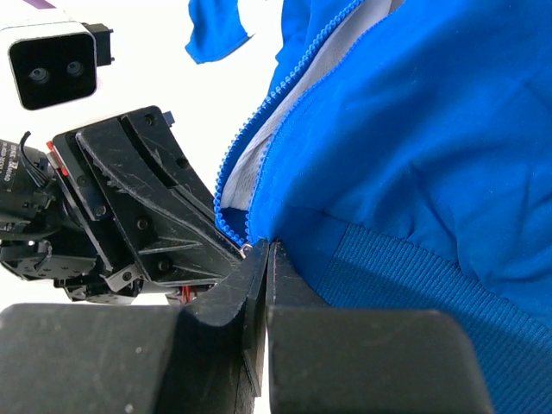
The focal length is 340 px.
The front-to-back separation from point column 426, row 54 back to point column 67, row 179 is 55 mm.
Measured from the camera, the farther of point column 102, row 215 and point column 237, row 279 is point column 102, row 215.
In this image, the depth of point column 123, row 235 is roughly 204 mm.
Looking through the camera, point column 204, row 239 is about 182 mm away.
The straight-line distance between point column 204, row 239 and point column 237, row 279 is 90 mm.
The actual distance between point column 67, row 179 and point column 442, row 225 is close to 205 mm.
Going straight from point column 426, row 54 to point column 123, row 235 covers 189 mm.
